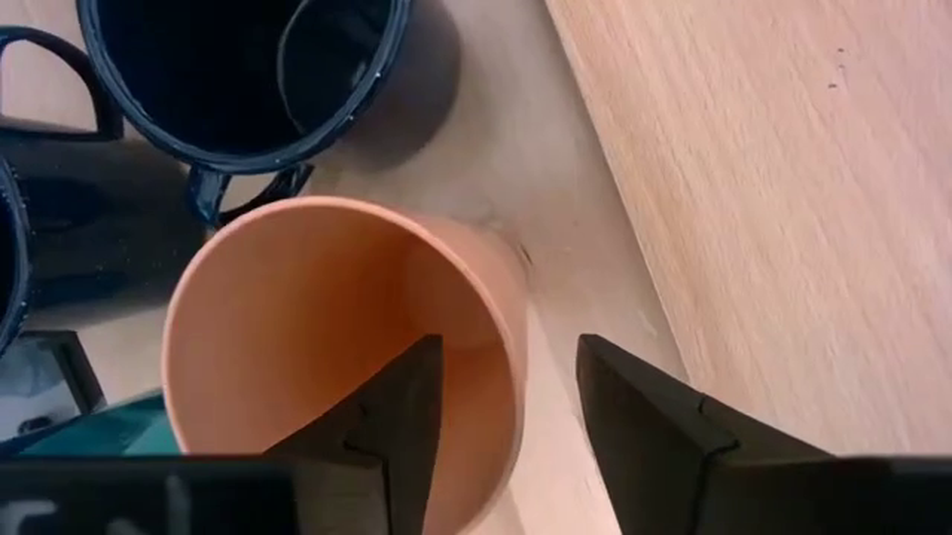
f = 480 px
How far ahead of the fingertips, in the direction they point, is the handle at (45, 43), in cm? 11.7
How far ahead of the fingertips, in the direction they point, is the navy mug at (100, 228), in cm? 7.9
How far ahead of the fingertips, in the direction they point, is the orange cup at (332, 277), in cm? 3.4
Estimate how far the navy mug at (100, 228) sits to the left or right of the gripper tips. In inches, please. left: 6.0
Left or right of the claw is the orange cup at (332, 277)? left
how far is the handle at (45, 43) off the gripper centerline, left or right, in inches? left: 7.3
